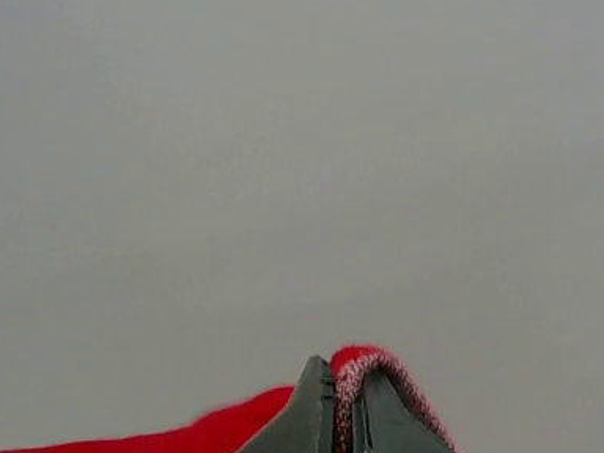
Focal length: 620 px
### Find the depth of the spot at <587, 129>. Report lengths in m. Format: JSON
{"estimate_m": 0.546}

### Q: distance between the spot at <279, 77> and the spot at <576, 131>, in m? Format: JSON
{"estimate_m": 0.289}

### Please identify which of the spot at <477, 444> and the spot at <560, 16> is nearest the camera. Format: JSON
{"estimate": "spot at <560, 16>"}

### Find the distance between the spot at <62, 394> and the camera. Report lengths in m. Format: JSON
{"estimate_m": 0.871}

### Ranking the spot at <576, 131> and the spot at <371, 283> by distance from the camera, which comes out farther? Format: JSON
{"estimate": "spot at <371, 283>"}

### How far is the spot at <279, 77> from where the picture was taken, in m? Format: JSON
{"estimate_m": 0.631}

